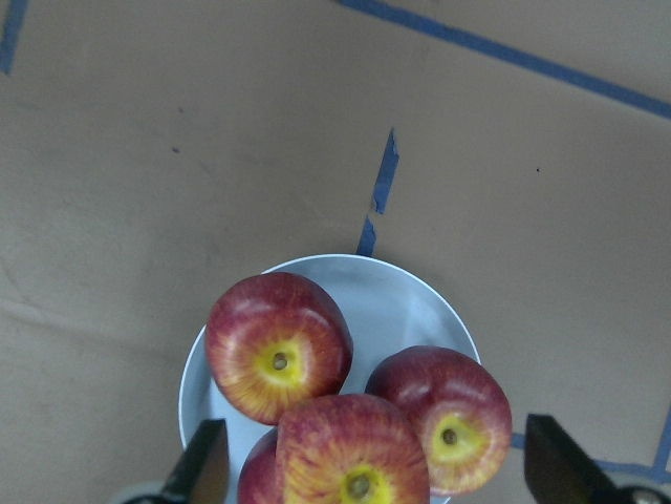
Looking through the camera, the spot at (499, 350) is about 314mm away.
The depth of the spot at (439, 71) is 302mm.
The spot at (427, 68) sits 301mm from the camera.
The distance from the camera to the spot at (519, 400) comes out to 317mm.
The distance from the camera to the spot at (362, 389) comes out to 303mm.
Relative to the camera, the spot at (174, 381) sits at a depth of 297mm.
